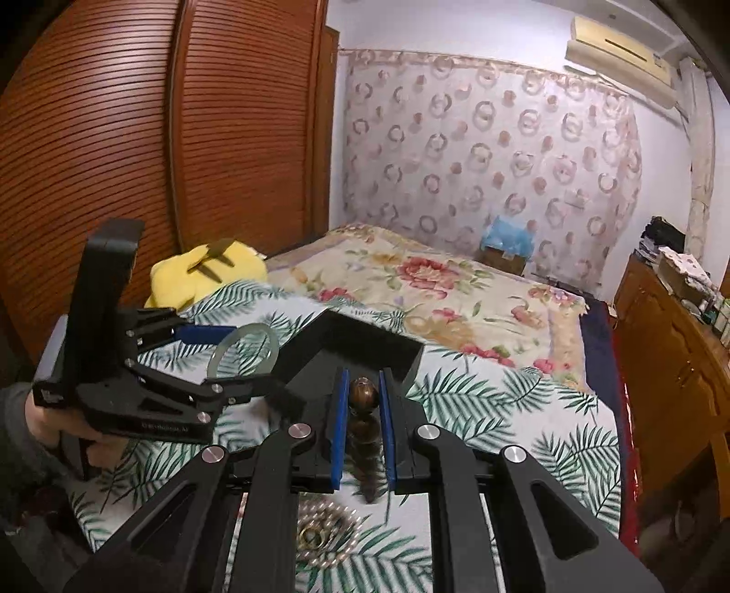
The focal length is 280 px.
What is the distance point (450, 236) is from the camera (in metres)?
2.02

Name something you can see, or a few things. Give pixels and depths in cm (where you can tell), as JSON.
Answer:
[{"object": "box", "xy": [365, 340], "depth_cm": 32.9}, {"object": "bangle", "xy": [228, 345]}, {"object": "dark brown wooden bead bracelet", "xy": [363, 395]}, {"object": "coiled pearl-like bead strand", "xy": [320, 534]}]

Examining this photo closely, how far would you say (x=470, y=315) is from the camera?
0.95 m

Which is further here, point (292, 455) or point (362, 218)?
point (362, 218)

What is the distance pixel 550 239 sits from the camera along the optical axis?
1632mm

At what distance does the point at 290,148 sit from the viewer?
1.09 meters

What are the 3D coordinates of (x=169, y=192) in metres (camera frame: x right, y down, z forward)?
(-0.646, -0.384, 0.712)

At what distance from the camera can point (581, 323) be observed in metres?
0.94

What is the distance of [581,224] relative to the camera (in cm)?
144.7

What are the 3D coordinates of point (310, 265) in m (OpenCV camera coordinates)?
(-0.209, -0.167, 1.081)

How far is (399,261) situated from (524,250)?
3.415 feet

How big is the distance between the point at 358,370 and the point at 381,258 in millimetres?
994

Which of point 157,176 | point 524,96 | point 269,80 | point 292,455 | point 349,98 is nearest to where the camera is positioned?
point 292,455

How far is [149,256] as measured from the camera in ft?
2.39

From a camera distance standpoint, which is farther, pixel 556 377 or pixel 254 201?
pixel 254 201

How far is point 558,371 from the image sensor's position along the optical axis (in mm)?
711

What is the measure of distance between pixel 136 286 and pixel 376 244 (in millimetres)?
1083

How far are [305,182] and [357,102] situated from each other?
1.16 m
